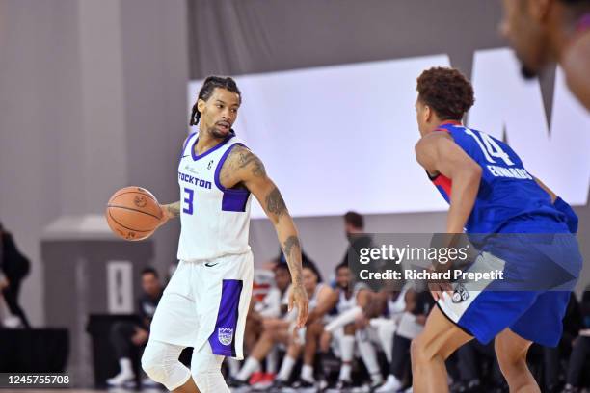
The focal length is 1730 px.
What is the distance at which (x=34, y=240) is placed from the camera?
19.6 metres

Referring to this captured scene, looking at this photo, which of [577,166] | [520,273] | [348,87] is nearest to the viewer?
[520,273]

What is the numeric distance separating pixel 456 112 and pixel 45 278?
12198 mm

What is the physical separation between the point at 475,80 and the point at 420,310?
2926 millimetres

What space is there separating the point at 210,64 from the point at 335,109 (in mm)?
1808

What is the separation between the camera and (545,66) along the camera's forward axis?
10.4 feet

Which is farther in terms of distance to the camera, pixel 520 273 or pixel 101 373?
pixel 101 373

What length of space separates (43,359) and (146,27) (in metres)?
4.12

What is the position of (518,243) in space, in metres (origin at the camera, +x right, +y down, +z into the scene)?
(0.92, 0.19, 7.11)

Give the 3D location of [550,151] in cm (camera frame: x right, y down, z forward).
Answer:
(230, -40, 1550)

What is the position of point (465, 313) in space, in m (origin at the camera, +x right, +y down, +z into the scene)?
(0.68, 0.47, 6.89)

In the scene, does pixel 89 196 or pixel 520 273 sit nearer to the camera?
pixel 520 273

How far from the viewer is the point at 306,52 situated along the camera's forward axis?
61.8ft

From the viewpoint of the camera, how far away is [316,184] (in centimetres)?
1828

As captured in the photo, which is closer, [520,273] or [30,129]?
[520,273]

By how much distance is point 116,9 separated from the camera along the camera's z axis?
19440 millimetres

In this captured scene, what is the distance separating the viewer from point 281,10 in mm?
18940

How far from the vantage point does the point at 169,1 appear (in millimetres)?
20084

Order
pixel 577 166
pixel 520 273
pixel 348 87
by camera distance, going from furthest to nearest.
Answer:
pixel 348 87 > pixel 577 166 > pixel 520 273

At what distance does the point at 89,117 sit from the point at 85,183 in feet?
2.39

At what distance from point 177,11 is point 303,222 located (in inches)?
124

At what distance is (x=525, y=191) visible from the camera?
7.33m

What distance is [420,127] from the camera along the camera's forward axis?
7.85 meters
